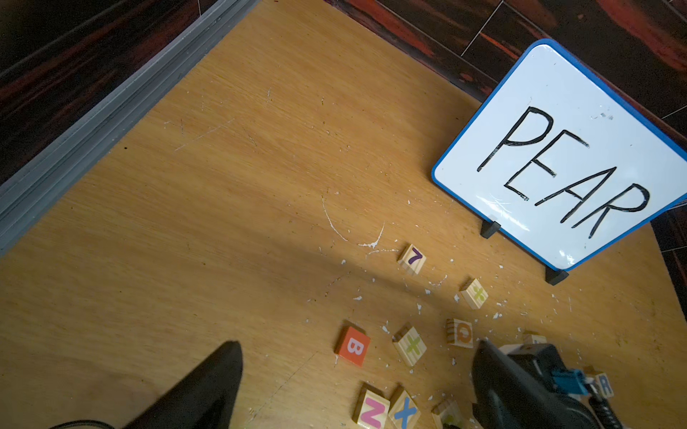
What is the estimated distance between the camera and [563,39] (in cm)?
46.9

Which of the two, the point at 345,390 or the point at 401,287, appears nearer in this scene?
the point at 345,390

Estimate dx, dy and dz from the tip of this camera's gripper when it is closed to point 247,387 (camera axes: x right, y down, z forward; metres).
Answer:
(-0.096, 0.104, 0.134)

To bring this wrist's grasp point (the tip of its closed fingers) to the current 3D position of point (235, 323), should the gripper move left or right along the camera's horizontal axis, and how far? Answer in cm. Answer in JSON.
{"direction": "left", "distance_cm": 11.5}

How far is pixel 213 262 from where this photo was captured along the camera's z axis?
25.8cm

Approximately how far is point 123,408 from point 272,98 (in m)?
0.364

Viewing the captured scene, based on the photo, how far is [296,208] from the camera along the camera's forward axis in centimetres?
31.3

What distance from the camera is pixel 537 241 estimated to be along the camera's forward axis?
408 mm

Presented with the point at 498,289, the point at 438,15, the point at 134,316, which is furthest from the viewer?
the point at 438,15

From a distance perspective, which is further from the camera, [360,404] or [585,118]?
[585,118]

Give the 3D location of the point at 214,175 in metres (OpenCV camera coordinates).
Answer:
(-0.163, -0.045, 0.293)

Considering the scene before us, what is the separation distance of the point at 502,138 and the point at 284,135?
321 mm

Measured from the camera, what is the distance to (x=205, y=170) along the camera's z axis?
0.957 ft

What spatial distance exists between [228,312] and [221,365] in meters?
0.187

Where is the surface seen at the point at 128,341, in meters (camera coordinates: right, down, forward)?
(-0.194, 0.105, 0.212)

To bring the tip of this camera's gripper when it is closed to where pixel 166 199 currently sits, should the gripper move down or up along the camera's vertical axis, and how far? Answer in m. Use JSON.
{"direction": "up", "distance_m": 0.067}

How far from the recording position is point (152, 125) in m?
0.291

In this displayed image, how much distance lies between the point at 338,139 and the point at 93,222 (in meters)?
0.301

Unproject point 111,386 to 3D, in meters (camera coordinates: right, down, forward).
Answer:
(-0.196, 0.133, 0.198)

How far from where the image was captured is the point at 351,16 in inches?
21.64

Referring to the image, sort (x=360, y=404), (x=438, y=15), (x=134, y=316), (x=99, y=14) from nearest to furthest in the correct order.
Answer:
1. (x=134, y=316)
2. (x=360, y=404)
3. (x=99, y=14)
4. (x=438, y=15)

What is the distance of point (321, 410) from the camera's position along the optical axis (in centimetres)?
24.4

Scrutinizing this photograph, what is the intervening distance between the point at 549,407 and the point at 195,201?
12.46 inches

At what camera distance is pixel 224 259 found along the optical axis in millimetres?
262

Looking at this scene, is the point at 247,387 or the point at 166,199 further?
the point at 166,199

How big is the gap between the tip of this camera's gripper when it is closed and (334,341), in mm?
195

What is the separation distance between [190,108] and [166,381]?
0.955 feet
